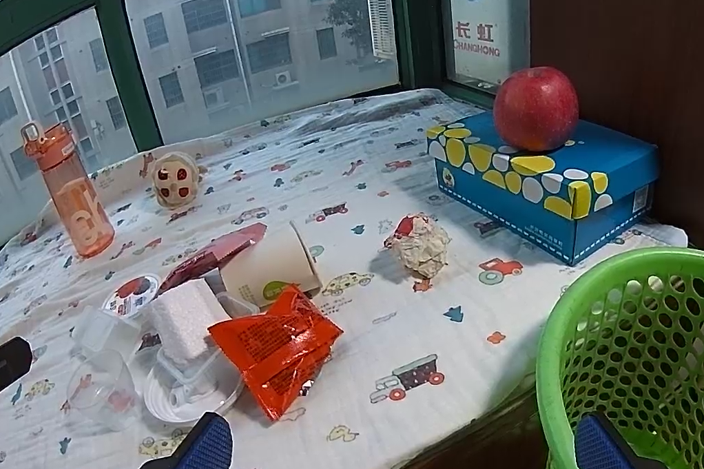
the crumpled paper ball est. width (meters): 0.06
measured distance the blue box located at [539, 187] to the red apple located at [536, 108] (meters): 0.08
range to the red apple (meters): 0.35
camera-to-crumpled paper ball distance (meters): 0.38
